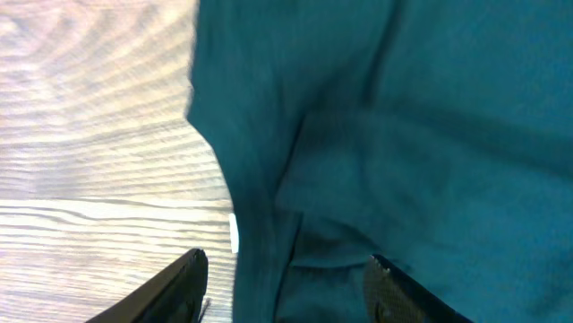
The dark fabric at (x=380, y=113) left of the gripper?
Nope
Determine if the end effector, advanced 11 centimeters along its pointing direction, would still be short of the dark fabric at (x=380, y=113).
Nope
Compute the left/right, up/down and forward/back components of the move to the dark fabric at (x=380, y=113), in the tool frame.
Right 5.2 centimeters, up 2.6 centimeters, forward 8.4 centimeters
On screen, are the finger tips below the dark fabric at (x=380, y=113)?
Yep
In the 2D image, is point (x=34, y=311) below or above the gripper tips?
Below
